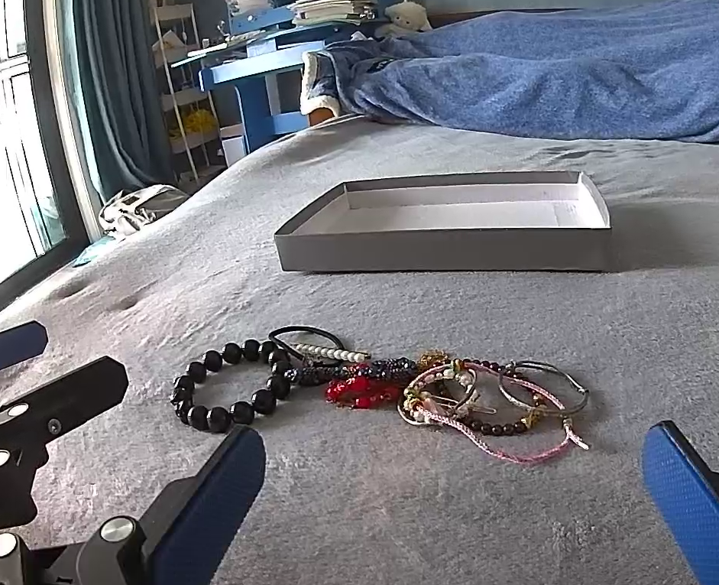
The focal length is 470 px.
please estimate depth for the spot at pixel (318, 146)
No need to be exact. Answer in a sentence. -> Seen from the camera, the spot at pixel (318, 146) lies at a depth of 96 cm.
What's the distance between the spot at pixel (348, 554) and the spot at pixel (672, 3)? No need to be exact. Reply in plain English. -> Straight-line distance, the spot at pixel (348, 554) to the spot at pixel (672, 3): 149 cm.
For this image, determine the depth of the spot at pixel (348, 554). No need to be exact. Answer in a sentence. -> In this image, the depth of the spot at pixel (348, 554) is roughly 17 cm.
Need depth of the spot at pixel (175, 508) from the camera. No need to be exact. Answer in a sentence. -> The spot at pixel (175, 508) is at a depth of 8 cm.
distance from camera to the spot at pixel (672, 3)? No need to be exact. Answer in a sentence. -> From the viewpoint of this photo, the spot at pixel (672, 3) is 94 cm away.
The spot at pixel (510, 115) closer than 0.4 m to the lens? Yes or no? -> no
